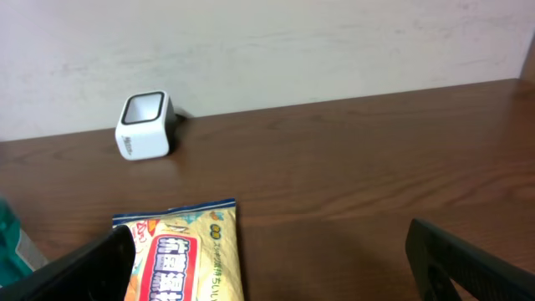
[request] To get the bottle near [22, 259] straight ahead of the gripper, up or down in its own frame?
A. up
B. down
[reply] B. down
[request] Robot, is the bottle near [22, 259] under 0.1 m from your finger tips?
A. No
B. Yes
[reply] A. No
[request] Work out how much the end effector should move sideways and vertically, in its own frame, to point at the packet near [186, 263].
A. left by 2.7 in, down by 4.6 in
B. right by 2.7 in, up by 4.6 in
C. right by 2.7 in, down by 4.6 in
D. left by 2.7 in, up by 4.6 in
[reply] A. left by 2.7 in, down by 4.6 in
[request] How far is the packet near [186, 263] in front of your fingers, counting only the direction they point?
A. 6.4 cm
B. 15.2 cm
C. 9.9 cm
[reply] C. 9.9 cm
